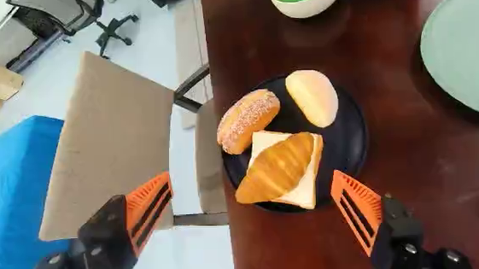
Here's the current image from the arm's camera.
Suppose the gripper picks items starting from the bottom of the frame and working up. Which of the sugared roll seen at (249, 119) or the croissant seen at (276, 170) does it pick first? the croissant
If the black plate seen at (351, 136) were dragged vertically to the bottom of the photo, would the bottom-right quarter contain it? yes
